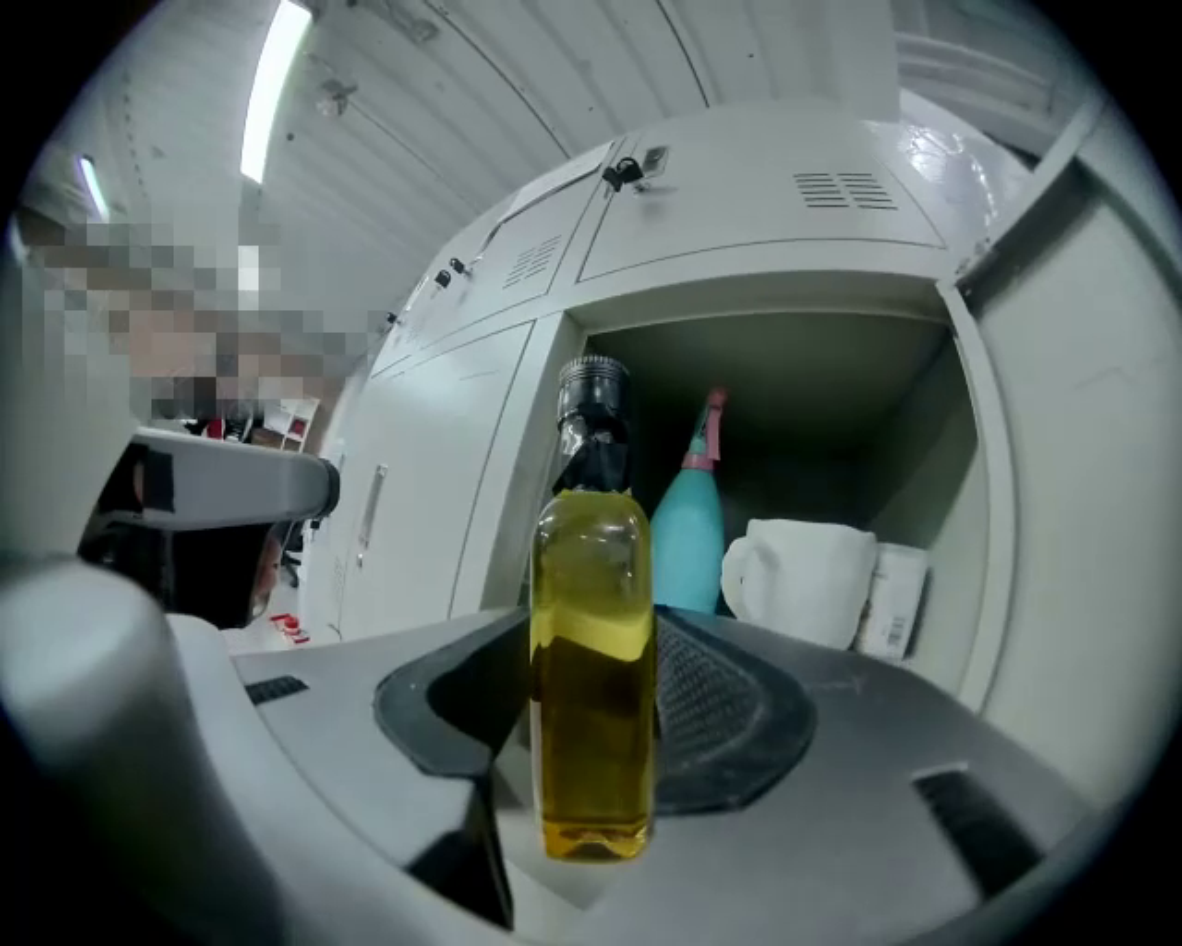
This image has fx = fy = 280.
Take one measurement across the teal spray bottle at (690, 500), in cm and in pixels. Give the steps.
Real size ≈ 5.2 cm
Edges: (662, 500), (719, 501)
Size in pixels = √((719 - 662)² + (501 - 500)²) = 57 px
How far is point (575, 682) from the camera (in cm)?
8.6
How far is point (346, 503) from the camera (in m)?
0.379
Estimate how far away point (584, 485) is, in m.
0.103
